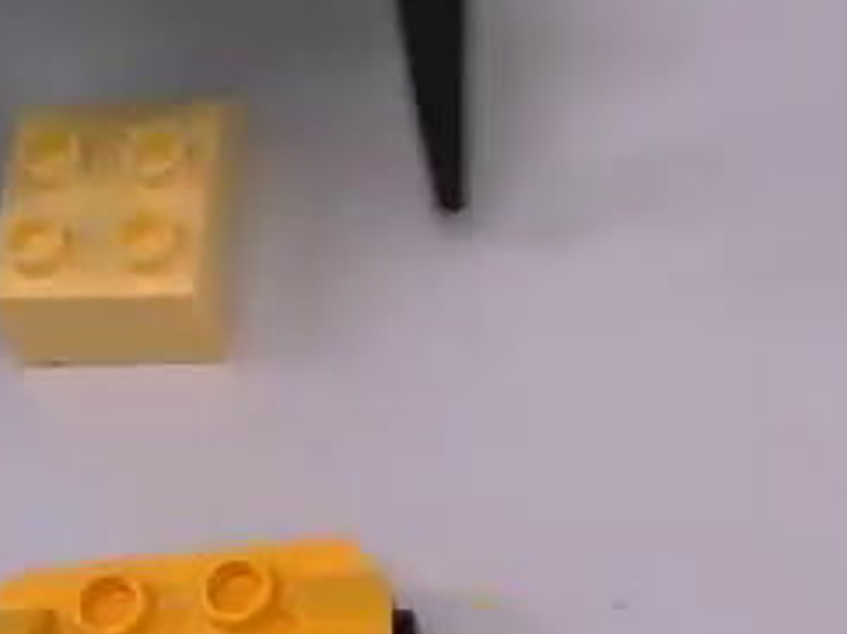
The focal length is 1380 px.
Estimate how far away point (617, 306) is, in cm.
22.3
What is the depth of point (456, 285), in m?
0.225
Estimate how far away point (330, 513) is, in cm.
20.6
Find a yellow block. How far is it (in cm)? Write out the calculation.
Position in the image: (103, 267)
Opposite edges: (108, 113), (108, 362)
Apparent span = 362 − 113 = 249 px
True span ≈ 4.0 cm
Distance = focal length × true span / apparent span = 1380 × 4.0 / 249 = 22.2 cm
